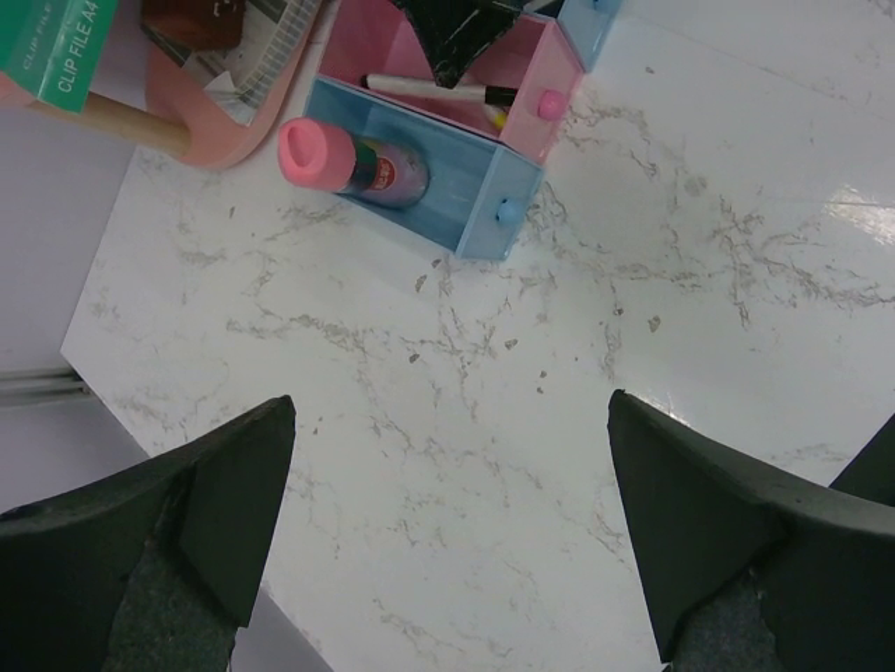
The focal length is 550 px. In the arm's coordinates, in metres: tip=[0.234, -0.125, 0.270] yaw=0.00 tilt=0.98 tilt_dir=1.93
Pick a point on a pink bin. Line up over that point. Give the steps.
Pink bin: pixel (546, 76)
Where the gripper would land: (628, 367)
Offset right in the image ≈ -0.039 m
Offset up in the image ≈ 0.187 m
Image right, in the arm's axes = (cos(yaw), sin(yaw)) = (cos(0.00), sin(0.00)) = (1.000, 0.000)
Image up, in the arm's axes = (-sin(yaw), cos(yaw)) = (0.000, 1.000)
Move = offset right × image right + offset up × image up = -0.039 × (1.000, 0.000) + 0.187 × (0.000, 1.000) = (-0.039, 0.187) m
Target = tip + move = (0.234, -0.125) + (-0.039, 0.187) = (0.195, 0.062) m
Distance to move = √((-0.039)² + 0.187²) = 0.191 m
Lined up before moving (within 0.02 m)? 0.191 ≥ 0.02, so no
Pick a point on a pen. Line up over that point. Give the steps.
Pen: pixel (393, 84)
Where the gripper would land: (628, 367)
Offset right in the image ≈ -0.170 m
Offset up in the image ≈ 0.220 m
Image right, in the arm's axes = (cos(yaw), sin(yaw)) = (cos(0.00), sin(0.00)) = (1.000, 0.000)
Image up, in the arm's axes = (-sin(yaw), cos(yaw)) = (0.000, 1.000)
Move = offset right × image right + offset up × image up = -0.170 × (1.000, 0.000) + 0.220 × (0.000, 1.000) = (-0.170, 0.220) m
Target = tip + move = (0.234, -0.125) + (-0.170, 0.220) = (0.064, 0.095) m
Distance to move = √((-0.170)² + 0.220²) = 0.278 m
Lined up before moving (within 0.02 m)? 0.278 ≥ 0.02, so no
